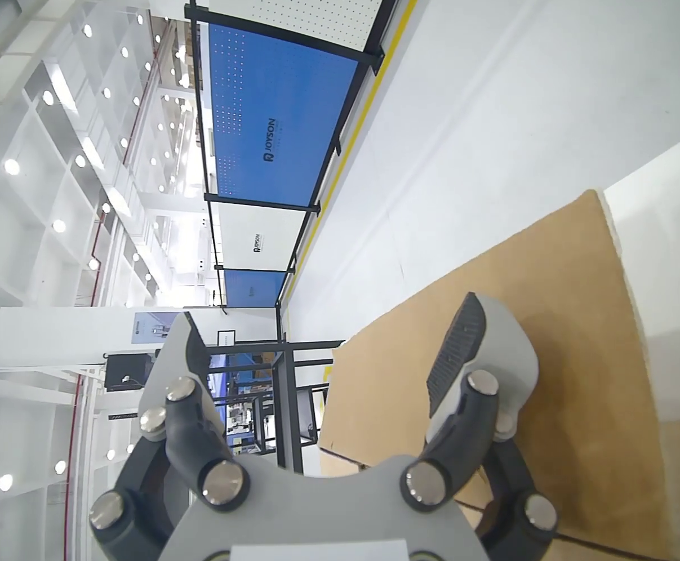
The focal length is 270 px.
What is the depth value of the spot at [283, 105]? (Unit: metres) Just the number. 2.04
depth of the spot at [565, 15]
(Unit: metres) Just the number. 0.74
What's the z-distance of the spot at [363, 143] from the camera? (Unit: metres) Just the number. 2.08
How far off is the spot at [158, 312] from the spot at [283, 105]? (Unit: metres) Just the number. 3.15
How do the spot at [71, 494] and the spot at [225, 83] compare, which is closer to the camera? spot at [225, 83]
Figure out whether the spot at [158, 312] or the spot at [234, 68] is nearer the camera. spot at [234, 68]
